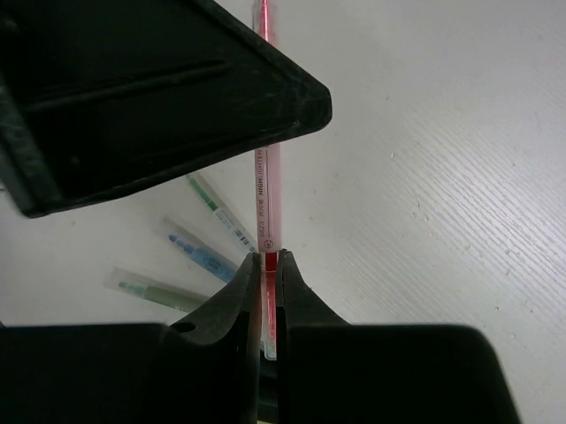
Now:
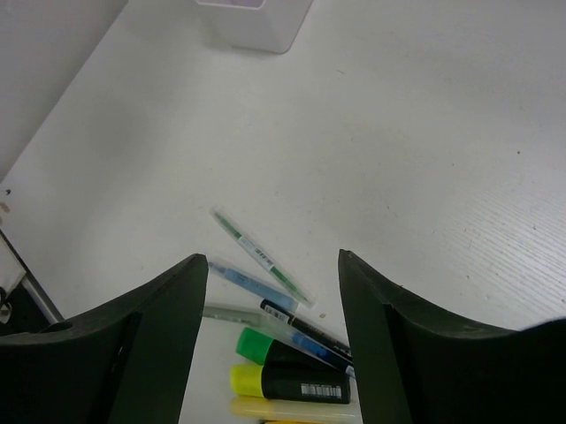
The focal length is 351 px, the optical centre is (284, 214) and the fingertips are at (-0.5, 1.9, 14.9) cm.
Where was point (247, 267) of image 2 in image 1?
[222, 250]
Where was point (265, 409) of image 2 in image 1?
out of view
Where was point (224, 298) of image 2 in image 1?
[187, 282]
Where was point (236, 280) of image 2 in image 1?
[207, 266]
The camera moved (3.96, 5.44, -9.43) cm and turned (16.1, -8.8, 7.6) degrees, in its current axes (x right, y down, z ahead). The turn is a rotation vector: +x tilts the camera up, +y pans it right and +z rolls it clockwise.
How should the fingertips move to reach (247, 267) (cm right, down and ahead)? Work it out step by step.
In image 1: (222, 250)
Lens distortion: small
With the camera's turn undone = (222, 250) rotated by (-16.1, 8.8, -7.6) degrees = (287, 359)
Parallax in y = 359 − 267 = 92 px
Pixels from centre = 359 − 214 = 145 px
Depth = (focal length × move down − pixels from centre × move ahead) / parallax = (351 × 5.44 − 145 × (-9.43)) / 92 = (1909.44 − (-1367.35)) / 92 = 3276.79 / 92 = 35.6 cm
Right of the camera = (x − centre x) × depth / focal length = (247 − 284) × 35.6 / 351 = -3.8 cm
Down from the camera = (y − centre y) × depth / focal length = (267 − 214) × 35.6 / 351 = 5.4 cm
From the fingertips = (right, down, depth) − fingertips = (-3.8, 5.4, 35.6) − (-0.5, 1.9, 14.9) = (-3.3, 3.5, 20.7) cm
Would closing now pinch that exact spot? no
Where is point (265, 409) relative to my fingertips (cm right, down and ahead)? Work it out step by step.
In image 1: out of view, so can't triangulate
Estimated depth ≈ 29.3 cm
Right of the camera ≈ -1.6 cm
Down from the camera ≈ 16.5 cm
From the fingertips = (right, down, depth) − fingertips = (-1.6, 16.5, 29.3) − (-0.5, 1.9, 14.9) = (-1.1, 14.6, 14.4) cm
Would closing now pinch that exact spot? no
